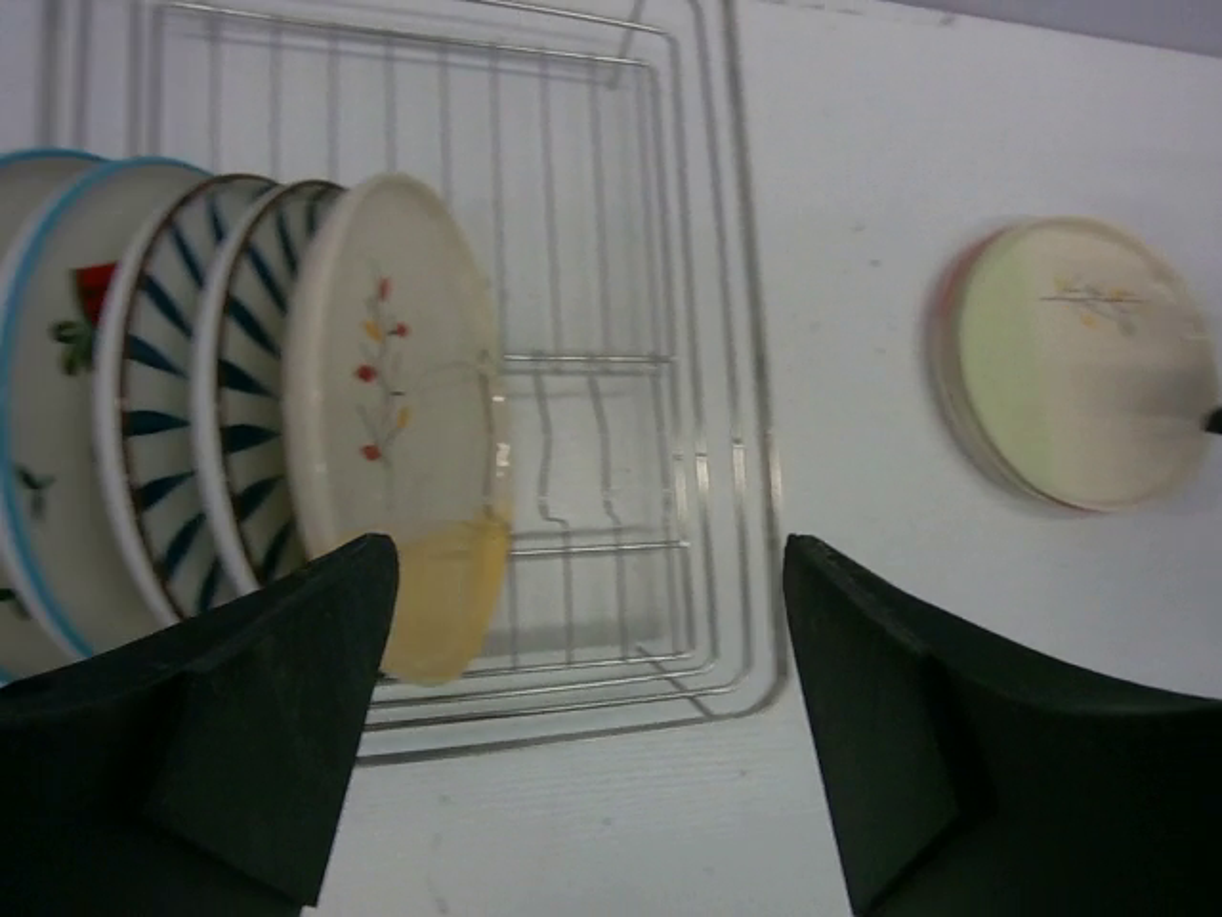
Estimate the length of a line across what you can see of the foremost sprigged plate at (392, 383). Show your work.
Real size ≈ 18.4 cm
Edges: (382, 176), (409, 682)
Size in pixels = √((409 − 382)² + (682 − 176)²) = 507 px
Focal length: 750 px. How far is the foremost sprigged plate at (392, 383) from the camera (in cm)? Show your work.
Depth = focal length × real size / size in pixels = 750 × 18.4 / 507 = 27.2 cm
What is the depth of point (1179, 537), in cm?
54.6
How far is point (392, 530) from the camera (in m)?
0.263
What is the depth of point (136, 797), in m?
0.072
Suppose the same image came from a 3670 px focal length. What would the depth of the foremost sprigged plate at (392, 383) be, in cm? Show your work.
Depth = focal length × real size / size in pixels = 3670 × 18.4 / 507 = 133.2 cm
